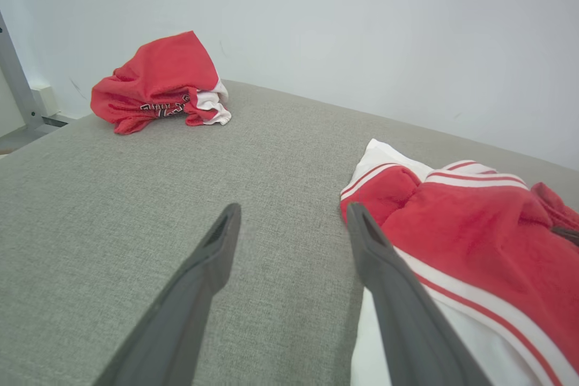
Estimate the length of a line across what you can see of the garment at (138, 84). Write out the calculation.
Actual span ≈ 14.5 cm
Edge pixels: (92, 89), (218, 76)
Span in the image = √((218 - 92)² + (89 - 76)²) = 127 px
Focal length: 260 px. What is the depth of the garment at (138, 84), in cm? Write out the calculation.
Distance from the camera = focal length × actual span / span in the image = 260 × 14.5 / 127 = 29.7 cm
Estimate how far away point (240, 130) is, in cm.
31.2
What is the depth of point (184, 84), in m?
0.29
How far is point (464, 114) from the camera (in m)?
0.58
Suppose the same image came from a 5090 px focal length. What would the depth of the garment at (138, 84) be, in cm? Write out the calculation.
Distance from the camera = focal length × actual span / span in the image = 5090 × 14.5 / 127 = 581.1 cm
